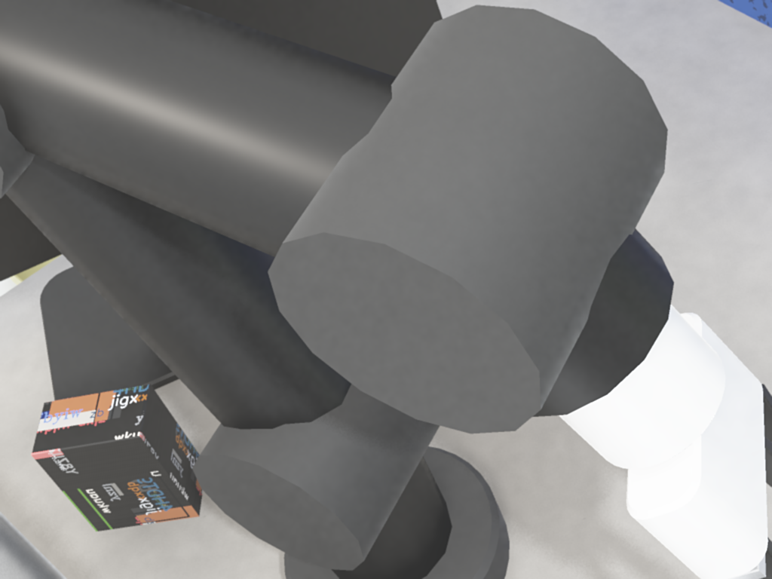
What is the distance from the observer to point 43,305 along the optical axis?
1148mm

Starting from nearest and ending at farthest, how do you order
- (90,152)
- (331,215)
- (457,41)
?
(331,215) → (457,41) → (90,152)

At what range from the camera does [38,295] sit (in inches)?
46.22

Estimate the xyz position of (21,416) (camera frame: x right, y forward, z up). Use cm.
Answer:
(-28.7, 108.4, -10.0)

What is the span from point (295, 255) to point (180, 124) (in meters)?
0.086

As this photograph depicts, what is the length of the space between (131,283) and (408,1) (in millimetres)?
405

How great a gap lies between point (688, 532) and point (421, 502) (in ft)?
0.931

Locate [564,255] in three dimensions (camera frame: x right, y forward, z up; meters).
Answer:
(0.060, 0.464, 0.011)

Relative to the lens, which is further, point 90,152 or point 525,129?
point 90,152

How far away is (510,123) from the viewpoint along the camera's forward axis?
0.470 metres

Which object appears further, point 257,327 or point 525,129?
point 257,327

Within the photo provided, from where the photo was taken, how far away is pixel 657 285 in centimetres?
51.5

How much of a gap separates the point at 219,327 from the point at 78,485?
1.004 ft

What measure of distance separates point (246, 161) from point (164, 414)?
45.7cm

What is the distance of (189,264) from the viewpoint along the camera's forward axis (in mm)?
666

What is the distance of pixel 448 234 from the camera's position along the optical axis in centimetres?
44.4

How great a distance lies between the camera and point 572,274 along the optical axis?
468 millimetres

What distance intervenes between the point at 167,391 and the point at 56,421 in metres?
0.139

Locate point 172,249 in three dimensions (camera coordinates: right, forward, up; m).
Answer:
(-0.102, 0.660, 0.019)

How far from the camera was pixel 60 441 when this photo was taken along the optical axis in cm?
91.3

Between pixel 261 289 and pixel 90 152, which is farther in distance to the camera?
pixel 261 289

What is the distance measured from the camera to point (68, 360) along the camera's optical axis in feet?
3.592

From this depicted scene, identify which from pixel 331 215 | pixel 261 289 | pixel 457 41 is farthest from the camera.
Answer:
pixel 261 289
